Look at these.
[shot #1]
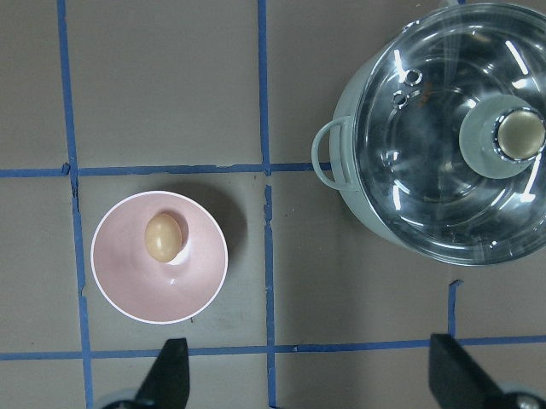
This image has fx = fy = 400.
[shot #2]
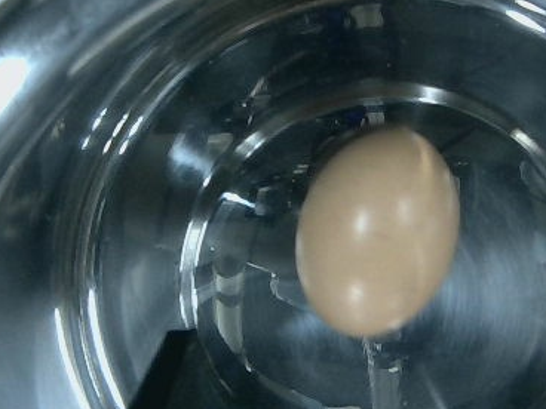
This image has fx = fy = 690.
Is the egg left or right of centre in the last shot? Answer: right
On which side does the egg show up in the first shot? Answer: left
